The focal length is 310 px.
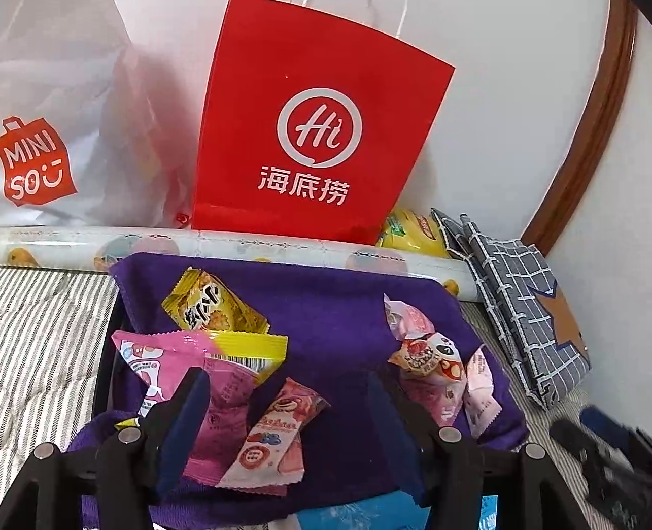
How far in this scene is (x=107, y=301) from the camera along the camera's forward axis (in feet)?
0.737

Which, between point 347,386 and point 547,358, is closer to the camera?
point 347,386

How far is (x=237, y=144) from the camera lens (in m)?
0.278

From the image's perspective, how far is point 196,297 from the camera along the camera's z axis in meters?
0.198

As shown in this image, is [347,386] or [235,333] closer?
[235,333]

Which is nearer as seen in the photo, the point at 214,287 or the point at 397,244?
the point at 214,287

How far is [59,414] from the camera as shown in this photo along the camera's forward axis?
13.3cm

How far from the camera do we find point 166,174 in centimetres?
30.2

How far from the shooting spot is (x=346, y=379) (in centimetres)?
24.4

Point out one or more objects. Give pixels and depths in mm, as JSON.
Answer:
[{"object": "pink strawberry packet", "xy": [275, 441], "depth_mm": 135}, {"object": "panda-print packet", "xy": [430, 360], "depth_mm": 219}, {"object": "white Miniso bag", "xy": [41, 144], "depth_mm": 172}, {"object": "purple towel", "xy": [326, 306], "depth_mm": 302}, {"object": "yellow packet", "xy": [214, 309], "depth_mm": 199}, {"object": "printed roll", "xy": [219, 248], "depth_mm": 269}]

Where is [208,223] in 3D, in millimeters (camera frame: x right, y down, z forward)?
(-126, -47, 321)

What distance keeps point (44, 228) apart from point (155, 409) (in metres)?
0.266

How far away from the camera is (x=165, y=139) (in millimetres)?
295

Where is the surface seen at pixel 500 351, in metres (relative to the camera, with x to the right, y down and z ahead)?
(0.237, 0.108, 0.360)

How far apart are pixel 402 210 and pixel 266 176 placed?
0.774 feet

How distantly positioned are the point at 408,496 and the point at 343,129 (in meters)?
0.303

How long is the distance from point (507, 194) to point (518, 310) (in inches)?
12.17

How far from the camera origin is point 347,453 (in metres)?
0.190
